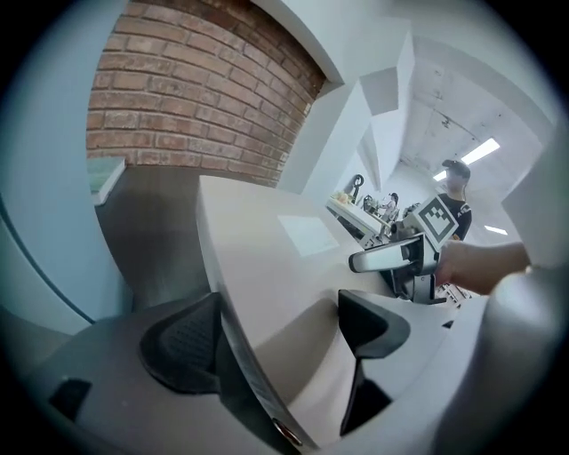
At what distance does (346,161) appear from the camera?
83.4 centimetres

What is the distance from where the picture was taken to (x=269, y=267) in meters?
0.088

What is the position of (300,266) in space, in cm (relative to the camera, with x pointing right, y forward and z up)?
(1.6, 10.1, -3.0)

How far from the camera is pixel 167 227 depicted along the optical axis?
196mm

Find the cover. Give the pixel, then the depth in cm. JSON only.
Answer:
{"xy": [266, 259], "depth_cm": 9.2}

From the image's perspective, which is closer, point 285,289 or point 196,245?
point 285,289

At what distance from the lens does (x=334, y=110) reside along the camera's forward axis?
524 millimetres

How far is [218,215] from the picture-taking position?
9.7 centimetres

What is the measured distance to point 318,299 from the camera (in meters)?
0.088

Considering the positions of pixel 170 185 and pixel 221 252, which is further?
pixel 170 185

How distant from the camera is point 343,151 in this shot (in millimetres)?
733

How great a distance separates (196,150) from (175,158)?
85 millimetres

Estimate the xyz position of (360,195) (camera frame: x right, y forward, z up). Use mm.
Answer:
(1762, 2665, 722)

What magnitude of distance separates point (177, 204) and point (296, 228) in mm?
280

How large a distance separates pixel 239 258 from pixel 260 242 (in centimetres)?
2.1

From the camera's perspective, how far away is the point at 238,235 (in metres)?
0.094

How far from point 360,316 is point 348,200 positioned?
1.422 metres
